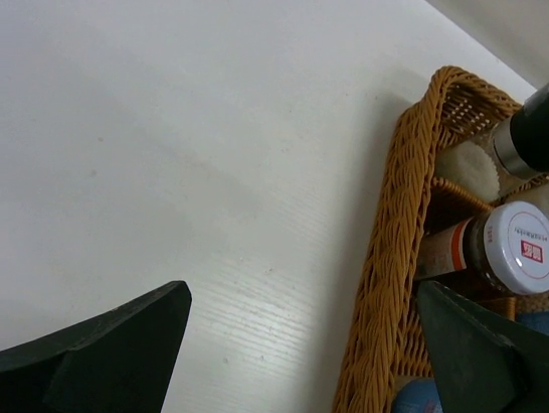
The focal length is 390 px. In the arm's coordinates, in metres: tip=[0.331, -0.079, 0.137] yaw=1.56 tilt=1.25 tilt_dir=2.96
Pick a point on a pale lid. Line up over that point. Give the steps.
Pale lid: pixel (521, 242)
Spot straight below the gripper: (219, 328)
Gap right in the image ≈ 0.160 m
Gap up in the image ≈ 0.050 m
Image right, in the arm's axes = (cos(yaw), sin(yaw)) = (cos(1.56), sin(1.56)) = (0.011, 1.000)
Image up, in the arm's axes = (-sin(yaw), cos(yaw)) = (-1.000, 0.011)
Move = gap right × image right + gap up × image up = 0.160 × (0.011, 1.000) + 0.050 × (-1.000, 0.011) = (-0.048, 0.161) m
Goal = tip + move = (0.331, -0.079) + (-0.048, 0.161) = (0.283, 0.082) m
Distance to move = √((-0.048)² + 0.161²) = 0.168 m
Already lined up (within 0.02 m)? 0.168 ≥ 0.02, so no
